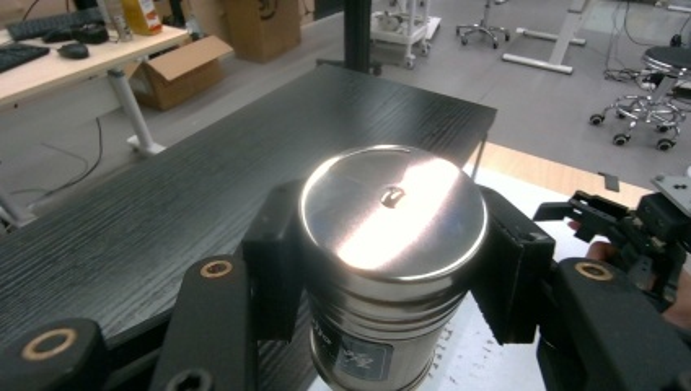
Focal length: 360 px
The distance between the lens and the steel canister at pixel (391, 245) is 6.0 cm.
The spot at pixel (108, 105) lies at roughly 153.3 cm from the camera.
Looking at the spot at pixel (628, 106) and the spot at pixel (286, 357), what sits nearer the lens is the spot at pixel (286, 357).
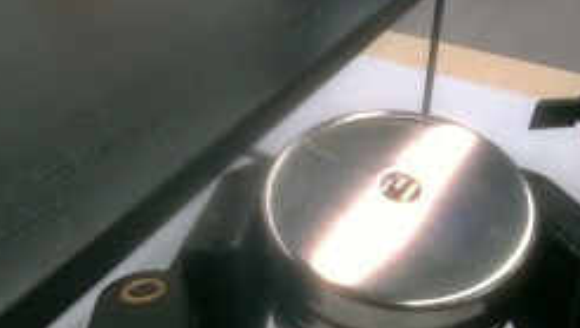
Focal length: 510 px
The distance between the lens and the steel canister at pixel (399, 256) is 5.9 cm.
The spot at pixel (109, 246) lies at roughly 15.0 cm from the camera.
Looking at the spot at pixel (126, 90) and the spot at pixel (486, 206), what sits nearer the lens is the spot at pixel (486, 206).
